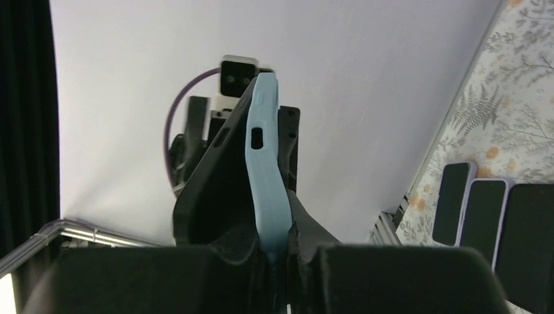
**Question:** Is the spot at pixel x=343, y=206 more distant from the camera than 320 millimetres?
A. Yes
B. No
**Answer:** A

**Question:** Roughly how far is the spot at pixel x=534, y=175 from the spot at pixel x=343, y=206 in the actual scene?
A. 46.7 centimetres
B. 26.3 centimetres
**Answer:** A

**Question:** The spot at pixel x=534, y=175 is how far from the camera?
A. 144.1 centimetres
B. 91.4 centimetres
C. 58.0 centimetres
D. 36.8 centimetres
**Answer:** D

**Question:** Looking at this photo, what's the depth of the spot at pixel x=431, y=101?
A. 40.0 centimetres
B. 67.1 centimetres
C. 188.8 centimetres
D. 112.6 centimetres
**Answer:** B

